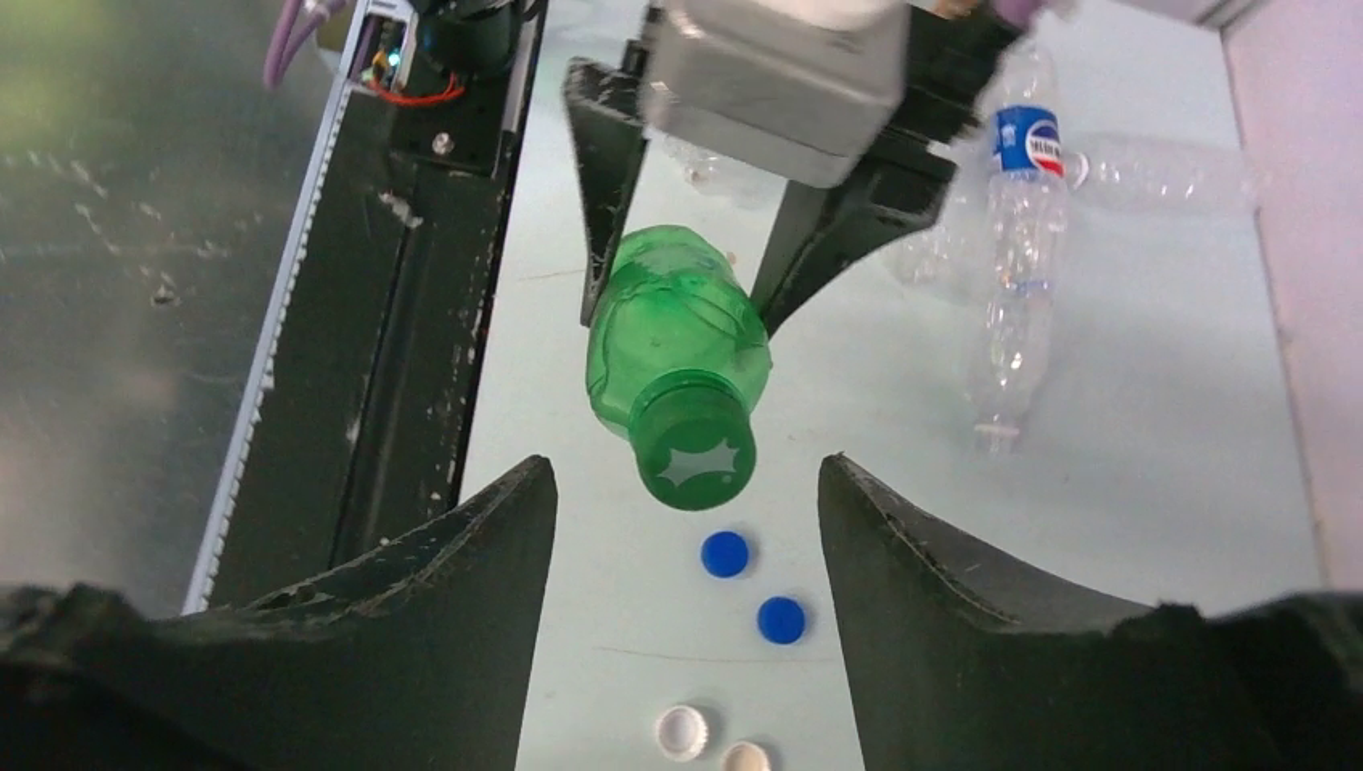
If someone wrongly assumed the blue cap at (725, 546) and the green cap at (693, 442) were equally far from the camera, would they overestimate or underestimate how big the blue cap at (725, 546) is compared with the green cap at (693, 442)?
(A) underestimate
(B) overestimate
A
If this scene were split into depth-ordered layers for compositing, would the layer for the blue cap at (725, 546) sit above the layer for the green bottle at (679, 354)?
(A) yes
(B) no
B
